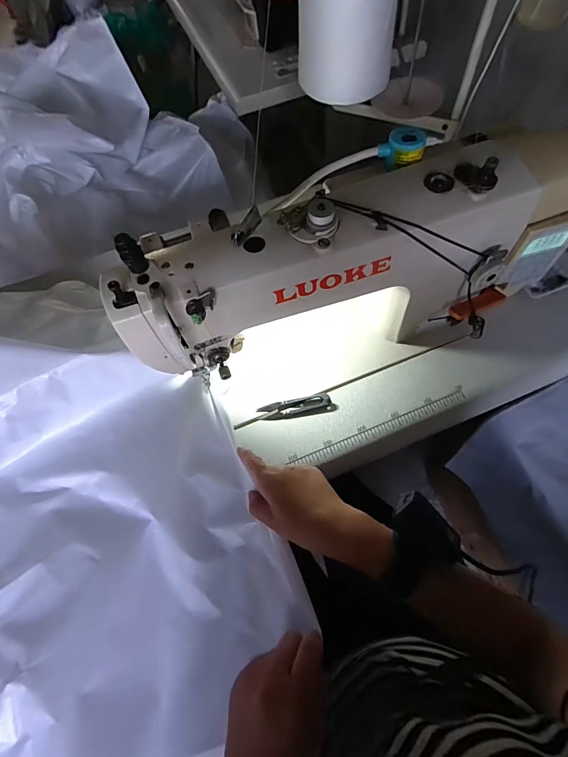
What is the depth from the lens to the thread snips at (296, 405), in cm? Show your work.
Edge pixels: (256, 412), (331, 399)
True span across the view ≈ 10.5 cm
Span in the image = √((331 − 256)² + (412 − 399)²) = 76 px
Focal length ≈ 350 px
Distance = focal length × true span ÷ span in the image = 350 × 10.5 ÷ 76 = 48.4 cm
